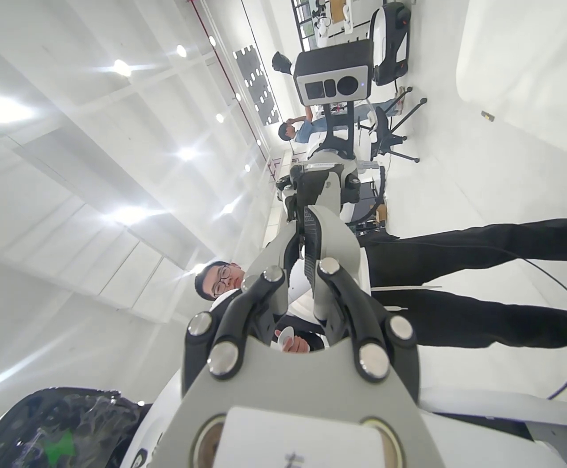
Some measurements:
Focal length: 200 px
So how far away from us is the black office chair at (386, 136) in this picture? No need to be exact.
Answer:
221 centimeters.
